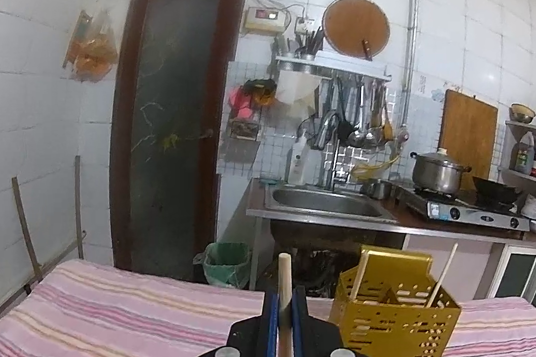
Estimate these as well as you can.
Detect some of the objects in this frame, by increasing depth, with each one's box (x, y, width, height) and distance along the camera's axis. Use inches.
1. gas stove: [398, 188, 132, 44], 48.3 in
2. silver cooking pot: [410, 148, 62, 48], 49.0 in
3. metal sink: [264, 184, 132, 39], 50.5 in
4. black frying pan: [472, 176, 49, 29], 51.1 in
5. metal spoon: [348, 78, 18, 70], 56.5 in
6. green trash bin: [193, 242, 57, 47], 60.6 in
7. silver cooking pot: [360, 179, 33, 21], 60.7 in
8. wooden cutting board: [439, 90, 59, 99], 61.4 in

